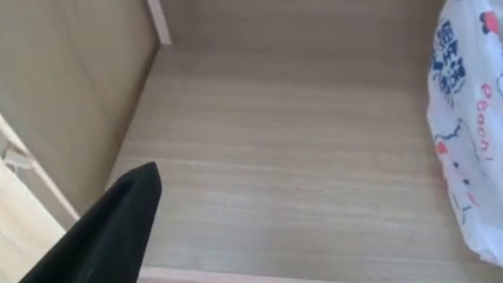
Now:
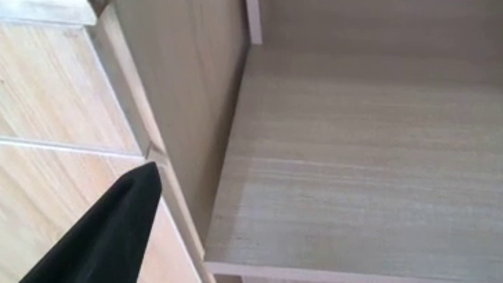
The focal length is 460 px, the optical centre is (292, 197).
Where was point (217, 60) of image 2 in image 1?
[109, 61]
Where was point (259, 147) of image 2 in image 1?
[153, 147]
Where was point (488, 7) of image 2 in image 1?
[404, 7]
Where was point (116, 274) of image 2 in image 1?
on the gripper
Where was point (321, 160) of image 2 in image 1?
[212, 160]
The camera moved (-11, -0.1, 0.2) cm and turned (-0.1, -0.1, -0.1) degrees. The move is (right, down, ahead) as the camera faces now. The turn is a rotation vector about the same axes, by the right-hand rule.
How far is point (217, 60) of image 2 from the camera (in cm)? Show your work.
In image 1: (109, 61)
Lens distortion: small
Without the rotation = (109, 61) rotated by (0.1, 0.1, 0.1) degrees = (110, 60)
Parallax in x = 110 - 217 = -107 px
Pixels from centre = 110 - 292 = -182 px
Depth = (focal length * move right - pixels from centre * move ahead) / parallax = (460 * (-11) - (-182) * 0.2) / (-107) = (-5060 - (-36.4)) / (-107) = -5023.6 / (-107) = 46.9 cm
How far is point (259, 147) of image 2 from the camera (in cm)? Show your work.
In image 1: (153, 147)
Lens distortion: small
Without the rotation = (153, 147) rotated by (0.1, 0.1, 0.1) degrees = (154, 146)
Parallax in x = 154 - 259 = -105 px
Pixels from centre = 154 - 292 = -138 px
Depth = (focal length * move right - pixels from centre * move ahead) / parallax = (460 * (-11) - (-138) * 0.2) / (-105) = (-5060 - (-27.6)) / (-105) = -5032.4 / (-105) = 47.9 cm
